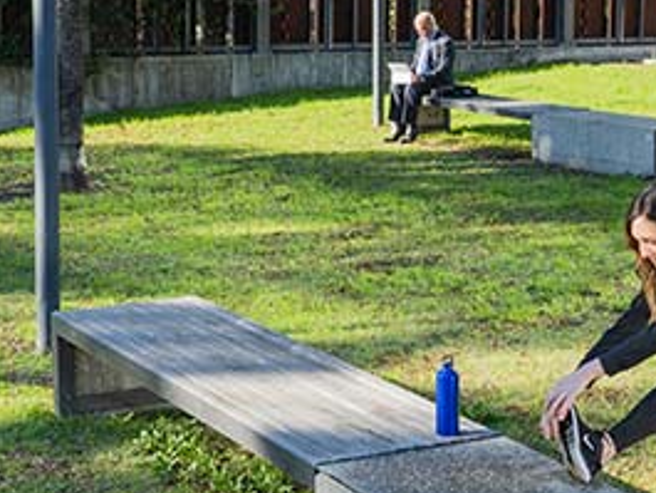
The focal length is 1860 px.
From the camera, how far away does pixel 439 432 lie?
6471mm

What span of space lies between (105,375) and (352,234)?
5.33 metres

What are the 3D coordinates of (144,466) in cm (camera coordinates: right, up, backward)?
(-76, -92, -788)

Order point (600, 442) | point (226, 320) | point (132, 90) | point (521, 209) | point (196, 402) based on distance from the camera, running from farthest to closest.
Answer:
point (132, 90), point (521, 209), point (226, 320), point (196, 402), point (600, 442)

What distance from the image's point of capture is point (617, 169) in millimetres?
16846

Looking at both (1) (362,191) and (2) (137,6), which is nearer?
(1) (362,191)

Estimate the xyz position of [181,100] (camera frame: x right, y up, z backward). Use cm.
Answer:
(-200, 202, -2629)

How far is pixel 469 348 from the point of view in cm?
996

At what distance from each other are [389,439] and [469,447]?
0.99 ft

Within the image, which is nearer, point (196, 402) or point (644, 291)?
point (644, 291)

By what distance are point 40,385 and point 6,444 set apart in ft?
3.81

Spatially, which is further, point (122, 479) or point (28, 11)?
point (28, 11)

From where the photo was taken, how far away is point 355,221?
575 inches

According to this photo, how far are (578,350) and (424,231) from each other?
171 inches

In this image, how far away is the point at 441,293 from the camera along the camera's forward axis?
454 inches

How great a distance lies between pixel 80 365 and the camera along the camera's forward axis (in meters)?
8.77

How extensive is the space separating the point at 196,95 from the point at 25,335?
16054 mm

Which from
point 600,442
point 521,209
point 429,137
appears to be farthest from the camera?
point 429,137

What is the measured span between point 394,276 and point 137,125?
11.7 m

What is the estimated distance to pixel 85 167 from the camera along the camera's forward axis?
17792 millimetres

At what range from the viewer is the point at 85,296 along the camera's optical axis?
1184cm

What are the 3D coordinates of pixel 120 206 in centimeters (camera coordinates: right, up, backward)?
(-173, 33, -1593)

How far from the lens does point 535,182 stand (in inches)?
655
